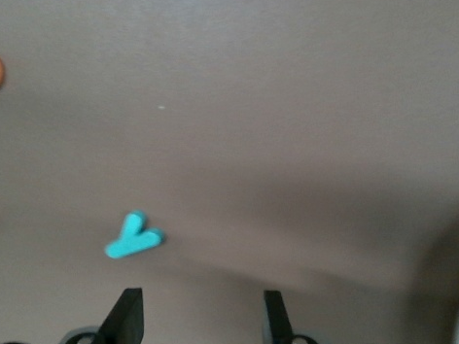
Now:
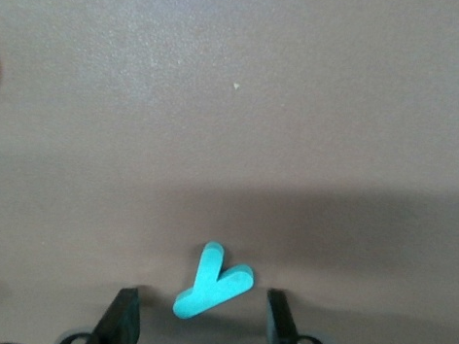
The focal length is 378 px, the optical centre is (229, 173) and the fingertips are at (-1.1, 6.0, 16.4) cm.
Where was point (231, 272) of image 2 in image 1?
[147, 232]
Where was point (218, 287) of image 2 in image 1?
[137, 240]
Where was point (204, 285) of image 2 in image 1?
[127, 238]
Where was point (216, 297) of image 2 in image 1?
[135, 247]
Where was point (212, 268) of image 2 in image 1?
[133, 228]
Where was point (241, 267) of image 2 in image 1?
[154, 230]
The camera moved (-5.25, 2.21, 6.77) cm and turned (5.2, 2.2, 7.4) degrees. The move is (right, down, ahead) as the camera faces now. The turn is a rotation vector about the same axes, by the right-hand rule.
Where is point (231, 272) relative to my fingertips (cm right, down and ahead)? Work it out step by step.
Same point in image 1: (147, 232)
Lens distortion: small
With the camera's turn undone = (147, 232) rotated by (-5.2, -2.2, -7.4) degrees = (141, 280)
Shift in x = 141 − 231 = -90 px
Pixels from centre = 141 − 229 = -88 px
Depth = (focal length × move right − pixels from centre × move ahead) ÷ shift = (378 × (-5.25) − (-88) × 6.77) ÷ (-90) = (-1984.5 − (-595.76)) ÷ (-90) = -1388.74 ÷ (-90) = 15.4 cm
Right of the camera = (x − centre x) × depth ÷ focal length = (231 − 229) × 15.4 ÷ 378 = 0.1 cm
Down from the camera = (y − centre y) × depth ÷ focal length = (272 − 173) × 15.4 ÷ 378 = 4.0 cm
Offset = (right, down, depth) − fingertips = (0.1, 4.0, 15.4) − (-1.1, 6.0, 16.4) = (1.2, -2.0, -1.0) cm
Between the fingers? no
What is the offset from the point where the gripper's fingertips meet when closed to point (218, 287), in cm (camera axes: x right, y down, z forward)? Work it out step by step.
Same point in image 1: (137, 240)
Lens distortion: small
With the camera's turn undone = (137, 240) rotated by (-5.2, -2.2, -7.4) degrees = (131, 290)
Shift in x = 131 − 218 = -87 px
Pixels from centre = 131 − 229 = -98 px
Depth = (focal length × move right − pixels from centre × move ahead) ÷ shift = (378 × (-5.25) − (-98) × 6.77) ÷ (-87) = (-1984.5 − (-663.46)) ÷ (-87) = -1321.04 ÷ (-87) = 15.2 cm
Right of the camera = (x − centre x) × depth ÷ focal length = (218 − 229) × 15.2 ÷ 378 = -0.4 cm
Down from the camera = (y − centre y) × depth ÷ focal length = (287 − 173) × 15.2 ÷ 378 = 4.6 cm
Offset = (right, down, depth) − fingertips = (-0.4, 4.6, 15.2) − (-1.1, 6.0, 16.4) = (0.7, -1.4, -1.2) cm
Between the fingers? maybe
